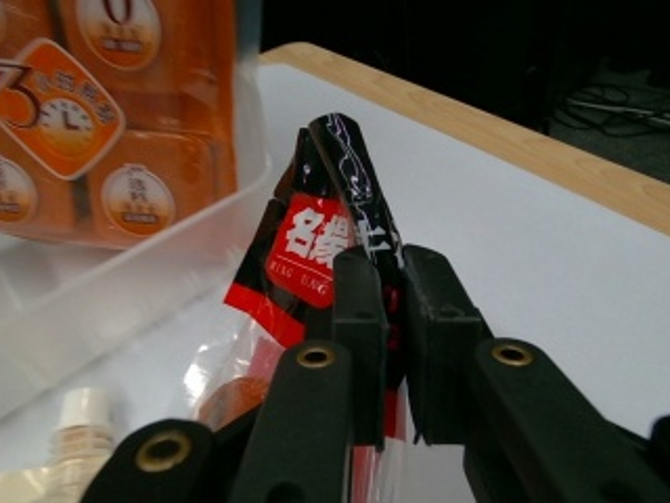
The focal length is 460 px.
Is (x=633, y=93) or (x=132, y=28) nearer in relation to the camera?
(x=132, y=28)

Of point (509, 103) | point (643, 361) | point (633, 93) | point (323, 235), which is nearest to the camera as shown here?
point (323, 235)

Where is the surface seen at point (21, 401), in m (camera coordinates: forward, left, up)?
(0.198, 0.134, -0.064)

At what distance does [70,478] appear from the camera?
0.546 feet

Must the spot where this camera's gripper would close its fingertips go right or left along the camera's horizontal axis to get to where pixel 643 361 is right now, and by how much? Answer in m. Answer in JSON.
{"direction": "right", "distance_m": 0.119}

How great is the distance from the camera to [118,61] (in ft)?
0.656

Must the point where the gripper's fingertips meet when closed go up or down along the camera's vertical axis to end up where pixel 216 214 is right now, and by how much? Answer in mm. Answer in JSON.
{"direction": "up", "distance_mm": 23}

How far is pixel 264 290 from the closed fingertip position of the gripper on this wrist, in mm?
47

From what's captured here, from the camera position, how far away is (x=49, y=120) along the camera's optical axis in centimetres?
21.3

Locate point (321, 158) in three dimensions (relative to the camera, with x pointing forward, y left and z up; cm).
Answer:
(12.7, 0.4, 2.6)

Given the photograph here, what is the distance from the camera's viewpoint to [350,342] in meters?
0.076

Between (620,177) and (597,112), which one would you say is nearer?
(620,177)

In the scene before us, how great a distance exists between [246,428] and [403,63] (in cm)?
147.2

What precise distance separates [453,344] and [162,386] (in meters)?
0.166

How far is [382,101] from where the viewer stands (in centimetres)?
40.8

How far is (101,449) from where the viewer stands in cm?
17.5

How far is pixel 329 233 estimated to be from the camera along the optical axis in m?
0.126

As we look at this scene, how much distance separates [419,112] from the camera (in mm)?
389

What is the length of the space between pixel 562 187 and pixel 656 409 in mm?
144

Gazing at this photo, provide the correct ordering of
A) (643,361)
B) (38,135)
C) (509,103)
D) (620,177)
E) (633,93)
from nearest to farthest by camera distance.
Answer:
1. (643,361)
2. (38,135)
3. (620,177)
4. (509,103)
5. (633,93)

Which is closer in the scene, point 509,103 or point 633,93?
point 509,103

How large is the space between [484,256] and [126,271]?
0.570 feet

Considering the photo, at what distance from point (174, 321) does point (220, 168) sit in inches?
3.13

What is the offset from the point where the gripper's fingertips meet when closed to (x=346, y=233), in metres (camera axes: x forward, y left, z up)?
(0.010, 0.009, 0.011)

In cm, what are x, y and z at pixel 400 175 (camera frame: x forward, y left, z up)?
(29.9, -4.4, 5.0)

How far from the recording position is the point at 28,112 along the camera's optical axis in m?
0.212

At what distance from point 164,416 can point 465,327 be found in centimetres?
16.2
